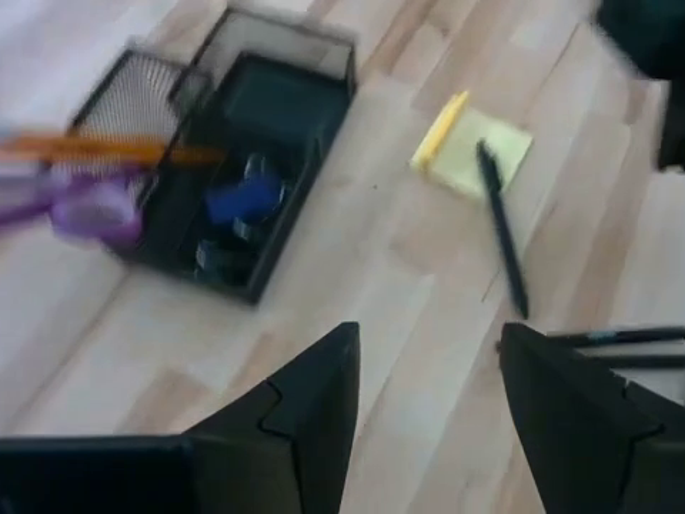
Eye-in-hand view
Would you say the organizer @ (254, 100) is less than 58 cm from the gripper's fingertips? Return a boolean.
True

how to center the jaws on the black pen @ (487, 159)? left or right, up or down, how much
6.7 cm right, then 0.6 cm up.

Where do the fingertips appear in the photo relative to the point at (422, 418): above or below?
Above.

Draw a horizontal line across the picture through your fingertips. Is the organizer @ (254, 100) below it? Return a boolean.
False.

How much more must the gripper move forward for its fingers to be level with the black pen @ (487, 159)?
Roughly 28.2 cm.

